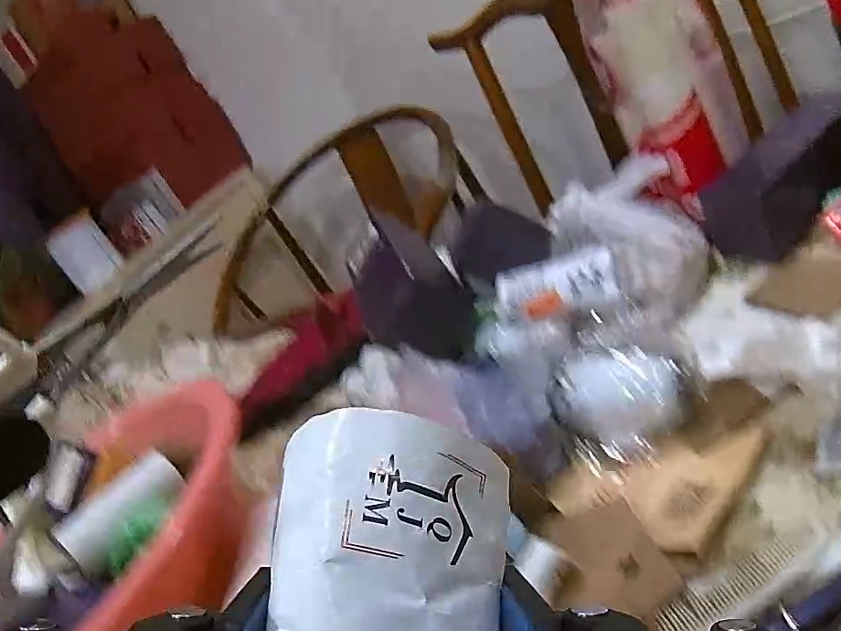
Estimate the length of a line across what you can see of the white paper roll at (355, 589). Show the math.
True size ≈ 4.0 cm
Endpoints: (271, 589), (500, 591)
Apparent size = √((500 − 271)² + (591 − 589)²) = 229 px
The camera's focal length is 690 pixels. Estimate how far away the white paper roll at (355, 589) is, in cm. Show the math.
Distance = focal length × true size ÷ apparent size = 690 × 4.0 ÷ 229 = 12.1 cm
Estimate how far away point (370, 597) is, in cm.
10.9
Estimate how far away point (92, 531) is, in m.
0.419
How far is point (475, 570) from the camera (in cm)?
11.7
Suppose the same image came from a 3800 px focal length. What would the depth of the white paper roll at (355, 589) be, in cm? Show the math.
Distance = focal length × true size ÷ apparent size = 3800 × 4.0 ÷ 229 = 66.4 cm
